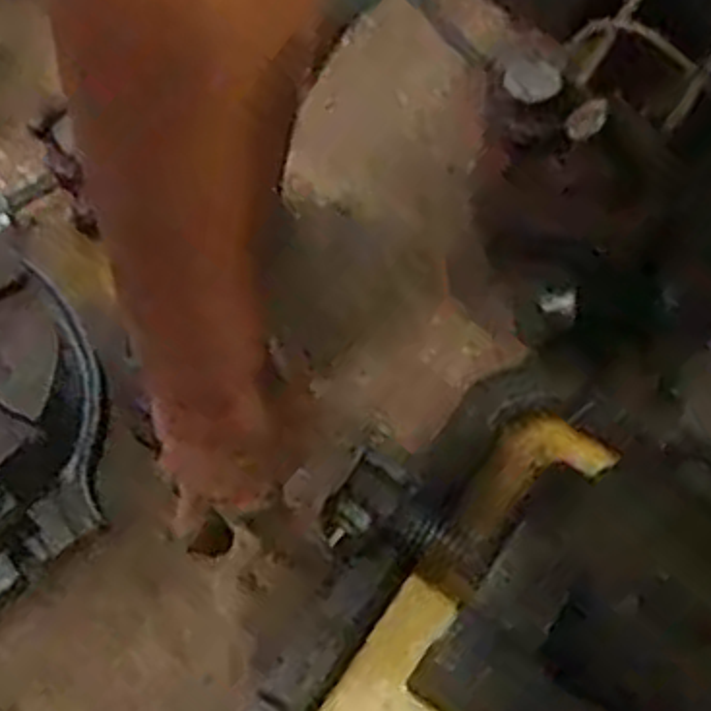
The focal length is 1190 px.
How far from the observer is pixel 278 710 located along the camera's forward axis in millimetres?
611

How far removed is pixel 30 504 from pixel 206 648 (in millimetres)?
180

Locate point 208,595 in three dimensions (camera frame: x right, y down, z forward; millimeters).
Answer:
(-118, 191, 929)

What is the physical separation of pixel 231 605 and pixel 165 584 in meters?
0.055

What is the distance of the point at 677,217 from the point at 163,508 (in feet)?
1.750

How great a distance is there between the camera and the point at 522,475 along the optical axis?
70.4 centimetres

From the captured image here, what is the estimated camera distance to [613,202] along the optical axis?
1124 mm

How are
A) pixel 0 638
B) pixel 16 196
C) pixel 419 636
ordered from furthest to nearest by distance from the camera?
pixel 16 196
pixel 0 638
pixel 419 636

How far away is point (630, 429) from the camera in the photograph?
1.038 m

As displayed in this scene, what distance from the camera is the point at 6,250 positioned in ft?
3.279

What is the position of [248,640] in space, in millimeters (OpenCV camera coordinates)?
(-85, 226, 922)

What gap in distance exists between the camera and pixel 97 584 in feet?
2.981

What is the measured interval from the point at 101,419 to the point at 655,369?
1.580ft

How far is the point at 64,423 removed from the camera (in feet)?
3.093

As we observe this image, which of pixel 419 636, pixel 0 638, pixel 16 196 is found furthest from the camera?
pixel 16 196

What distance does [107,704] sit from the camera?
2.882 feet

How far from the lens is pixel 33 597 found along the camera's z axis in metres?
0.895

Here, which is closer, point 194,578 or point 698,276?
point 194,578

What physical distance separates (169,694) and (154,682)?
15mm

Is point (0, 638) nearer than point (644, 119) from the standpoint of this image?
Yes

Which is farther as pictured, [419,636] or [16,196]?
[16,196]

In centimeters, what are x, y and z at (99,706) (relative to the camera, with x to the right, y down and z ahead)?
(-19.5, 26.6, 87.6)

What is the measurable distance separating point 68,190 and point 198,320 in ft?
2.128
